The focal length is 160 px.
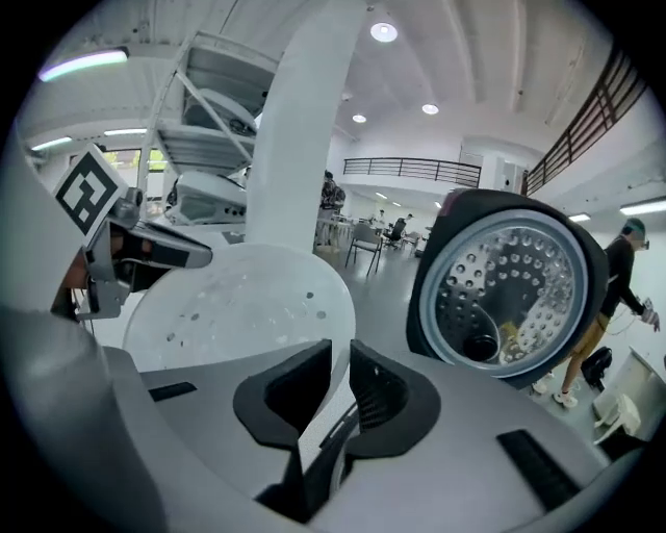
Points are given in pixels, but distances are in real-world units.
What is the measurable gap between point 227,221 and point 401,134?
6.589 m

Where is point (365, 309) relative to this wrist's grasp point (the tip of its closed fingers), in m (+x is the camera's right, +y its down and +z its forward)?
(0.278, 0.432, 1.557)

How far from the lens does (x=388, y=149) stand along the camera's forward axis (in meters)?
5.028

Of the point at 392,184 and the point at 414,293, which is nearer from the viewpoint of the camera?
the point at 414,293

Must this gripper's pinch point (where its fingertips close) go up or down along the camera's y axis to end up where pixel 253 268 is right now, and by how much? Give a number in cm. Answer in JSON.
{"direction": "up", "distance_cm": 5.0}

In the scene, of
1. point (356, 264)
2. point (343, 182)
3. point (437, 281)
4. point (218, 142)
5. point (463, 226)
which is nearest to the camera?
point (463, 226)

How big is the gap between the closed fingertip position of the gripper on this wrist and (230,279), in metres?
0.145

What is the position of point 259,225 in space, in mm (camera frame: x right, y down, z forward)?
(-301, -148, 531)

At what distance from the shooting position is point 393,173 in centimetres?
519.7

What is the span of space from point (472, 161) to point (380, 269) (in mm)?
4915

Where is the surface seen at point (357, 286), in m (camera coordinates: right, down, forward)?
(0.225, 0.293, 2.116)

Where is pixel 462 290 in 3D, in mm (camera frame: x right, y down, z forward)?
(146, 31, 160)

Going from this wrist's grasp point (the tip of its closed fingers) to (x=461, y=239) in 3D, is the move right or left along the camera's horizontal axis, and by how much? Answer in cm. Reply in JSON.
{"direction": "right", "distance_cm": 13.6}

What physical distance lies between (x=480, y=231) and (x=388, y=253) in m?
4.063

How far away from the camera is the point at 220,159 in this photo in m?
0.792

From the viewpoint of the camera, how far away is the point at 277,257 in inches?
6.80

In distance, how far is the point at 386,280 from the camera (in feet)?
8.103

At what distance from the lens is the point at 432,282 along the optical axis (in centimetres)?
17.3

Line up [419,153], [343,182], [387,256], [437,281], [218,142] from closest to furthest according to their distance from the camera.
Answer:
[437,281] < [218,142] < [387,256] < [419,153] < [343,182]

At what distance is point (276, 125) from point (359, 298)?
5.741 feet

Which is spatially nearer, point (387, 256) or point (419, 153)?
point (387, 256)

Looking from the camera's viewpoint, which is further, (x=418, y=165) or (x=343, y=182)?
(x=343, y=182)

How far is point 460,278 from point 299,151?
25.03 inches

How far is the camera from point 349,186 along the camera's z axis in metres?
6.205

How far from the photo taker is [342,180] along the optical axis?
6.361m

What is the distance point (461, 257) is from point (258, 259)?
0.235 meters

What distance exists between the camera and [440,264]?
0.162 metres
